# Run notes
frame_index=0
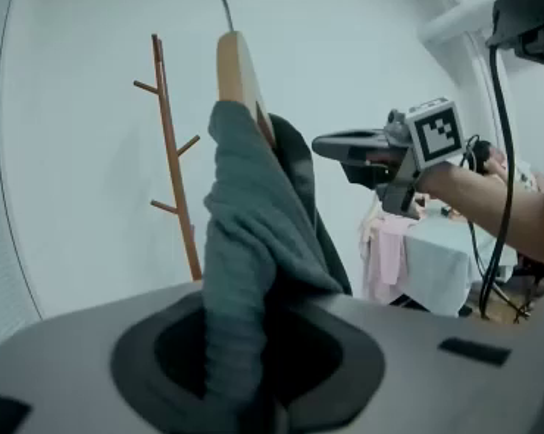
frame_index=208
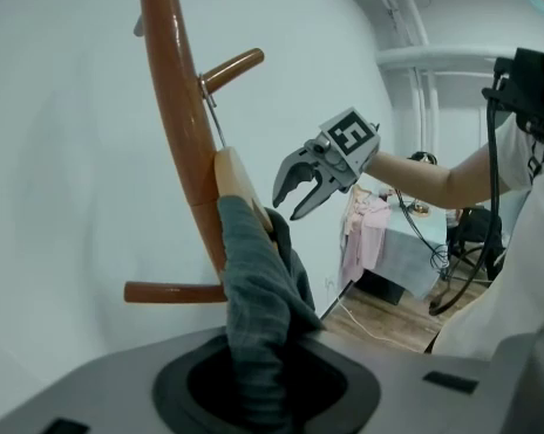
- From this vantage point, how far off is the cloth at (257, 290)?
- The cloth at (257, 290) sits about 3.2 inches away.
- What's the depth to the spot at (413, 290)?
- Roughly 32.3 inches.
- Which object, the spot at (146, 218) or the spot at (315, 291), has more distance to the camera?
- It's the spot at (315, 291).
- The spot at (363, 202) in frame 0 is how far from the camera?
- The depth is 45.6 inches.
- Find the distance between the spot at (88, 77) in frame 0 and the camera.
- The camera is 27.3 inches from the spot at (88, 77) in frame 0.
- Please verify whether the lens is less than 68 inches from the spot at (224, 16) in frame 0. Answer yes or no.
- yes
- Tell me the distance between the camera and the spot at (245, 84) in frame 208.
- Roughly 19.0 inches.
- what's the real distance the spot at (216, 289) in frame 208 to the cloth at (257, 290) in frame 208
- 2.9 inches
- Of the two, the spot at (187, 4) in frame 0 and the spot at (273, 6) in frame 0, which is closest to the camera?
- The spot at (187, 4) in frame 0 sits closer.
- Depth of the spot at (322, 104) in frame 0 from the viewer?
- The spot at (322, 104) in frame 0 sits about 41.0 inches away.
